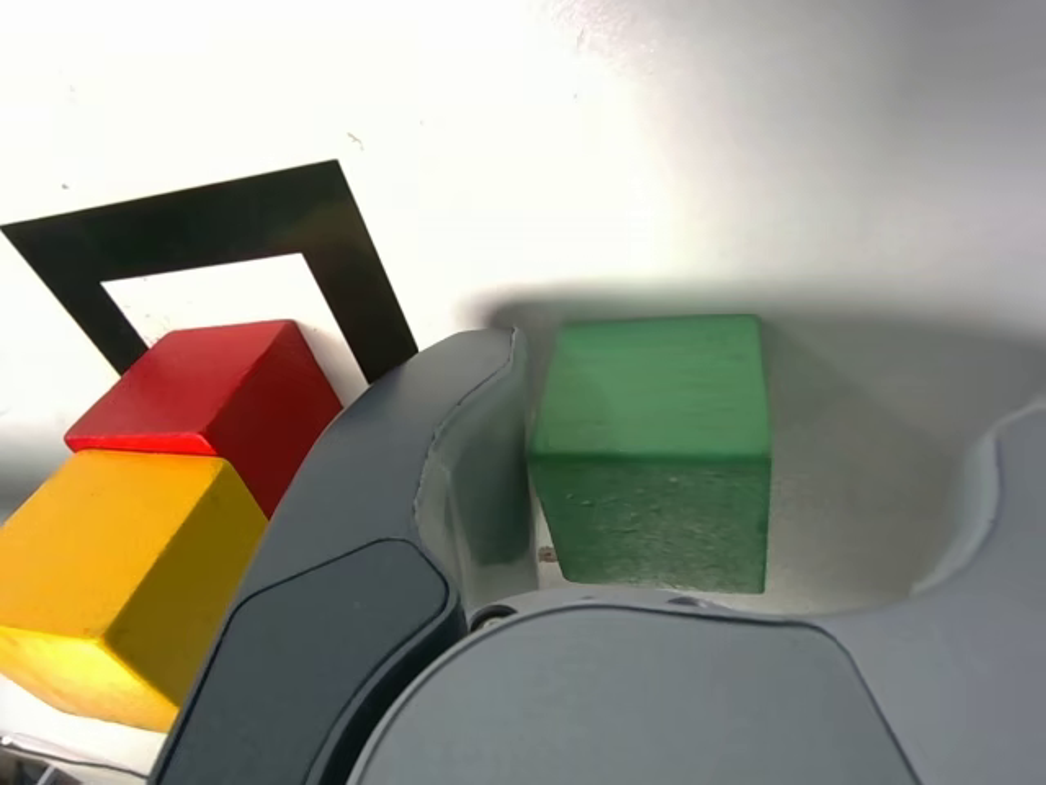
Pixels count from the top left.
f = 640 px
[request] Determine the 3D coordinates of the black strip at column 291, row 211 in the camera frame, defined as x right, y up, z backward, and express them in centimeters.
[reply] (-4.8, 3.8, -13.4)
